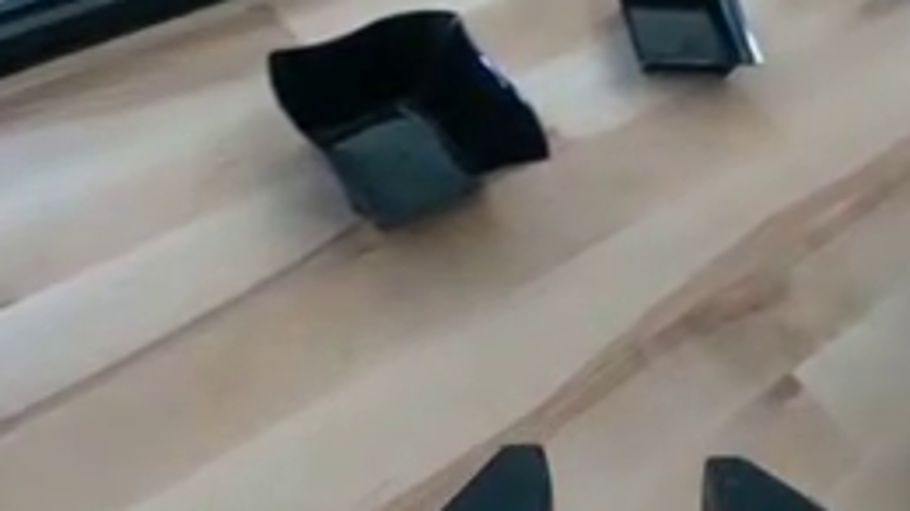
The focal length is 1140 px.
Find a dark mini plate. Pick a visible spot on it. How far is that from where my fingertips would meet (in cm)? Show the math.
Where the fingertips would meet: pixel (643, 503), depth ≈ 11.0 cm
Dark mini plate: pixel (680, 1), depth ≈ 54.3 cm
Forward = object depth - fingertip depth = 54.3 - 11.0 = 43.3 cm
Right of the fingertips ≈ 5.8 cm
Down from the fingertips ≈ -16.4 cm
Total distance = √(forward² + right² + down²) = √(43.3² + 5.8² + (-16.4)²) = 46.7 cm
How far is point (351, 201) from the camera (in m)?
0.443
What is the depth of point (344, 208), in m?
0.443
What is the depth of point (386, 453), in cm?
39.1
